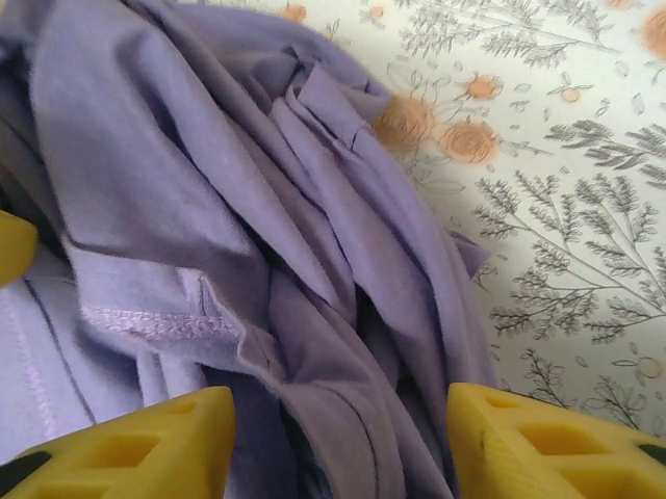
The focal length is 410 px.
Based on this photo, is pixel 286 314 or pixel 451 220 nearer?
pixel 286 314

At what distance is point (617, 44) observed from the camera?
0.234 m

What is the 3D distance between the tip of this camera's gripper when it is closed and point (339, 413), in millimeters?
7

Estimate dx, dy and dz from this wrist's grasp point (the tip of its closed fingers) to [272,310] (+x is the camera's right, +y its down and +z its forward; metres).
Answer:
(-0.023, -0.015, 0.043)

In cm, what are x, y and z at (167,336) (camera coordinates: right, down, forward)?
(-5.0, 2.6, 11.9)

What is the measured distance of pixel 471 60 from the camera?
24.4cm

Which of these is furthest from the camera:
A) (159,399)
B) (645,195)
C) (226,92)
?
(645,195)

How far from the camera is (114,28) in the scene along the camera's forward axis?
0.126 metres

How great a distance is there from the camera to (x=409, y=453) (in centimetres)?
11.7

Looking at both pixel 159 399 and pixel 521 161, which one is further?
pixel 521 161

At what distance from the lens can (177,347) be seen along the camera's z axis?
0.119m

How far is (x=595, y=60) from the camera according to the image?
233 millimetres

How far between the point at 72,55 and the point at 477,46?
0.713 ft

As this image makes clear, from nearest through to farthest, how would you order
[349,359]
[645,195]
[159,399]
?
1. [349,359]
2. [159,399]
3. [645,195]

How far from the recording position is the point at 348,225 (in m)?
0.145

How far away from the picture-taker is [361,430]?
3.93 inches

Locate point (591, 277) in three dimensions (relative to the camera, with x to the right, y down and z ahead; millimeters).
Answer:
(123, 13, 194)

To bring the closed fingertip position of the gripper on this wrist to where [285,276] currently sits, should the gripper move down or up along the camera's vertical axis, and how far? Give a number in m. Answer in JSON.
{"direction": "up", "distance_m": 0.026}

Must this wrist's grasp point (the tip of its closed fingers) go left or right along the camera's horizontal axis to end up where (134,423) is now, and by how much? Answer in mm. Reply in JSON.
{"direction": "left", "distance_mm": 38}

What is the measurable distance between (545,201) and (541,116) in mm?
52

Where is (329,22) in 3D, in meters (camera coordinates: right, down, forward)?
(-0.004, -0.152, 0.270)

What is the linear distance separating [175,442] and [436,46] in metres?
0.259

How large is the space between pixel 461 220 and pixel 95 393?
0.587ft

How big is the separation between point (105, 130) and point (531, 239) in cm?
19.0

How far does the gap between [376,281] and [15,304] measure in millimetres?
134

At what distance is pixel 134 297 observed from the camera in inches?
4.62
